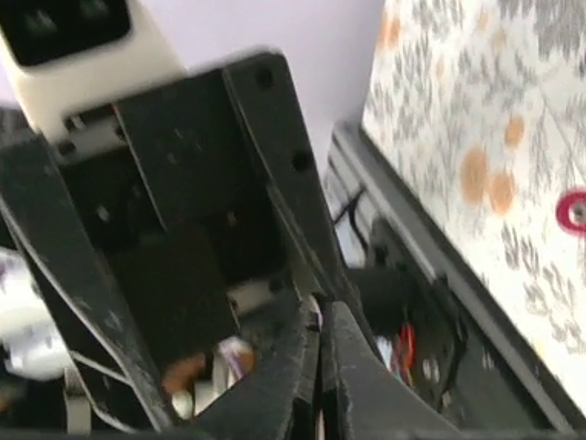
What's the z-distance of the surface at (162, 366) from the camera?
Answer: about 245 mm
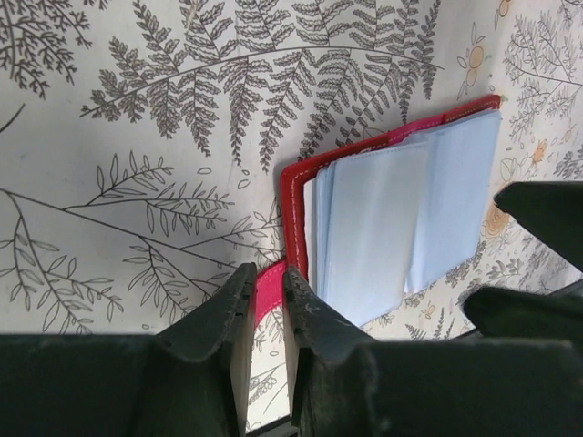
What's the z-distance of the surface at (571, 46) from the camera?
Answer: about 272 mm
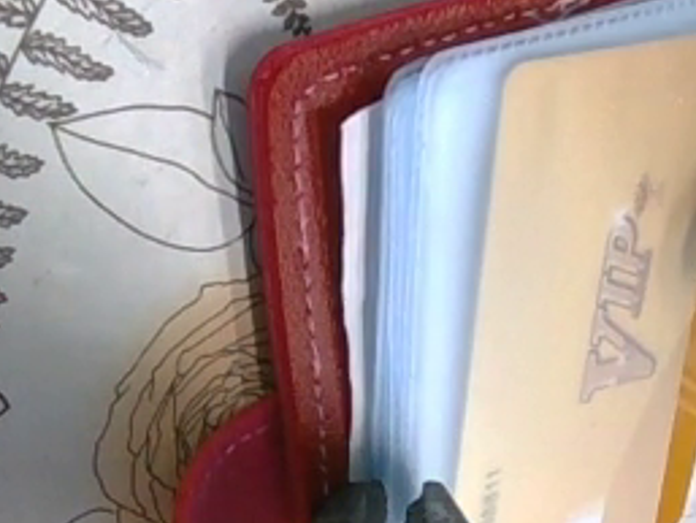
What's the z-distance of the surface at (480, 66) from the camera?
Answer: about 126 mm
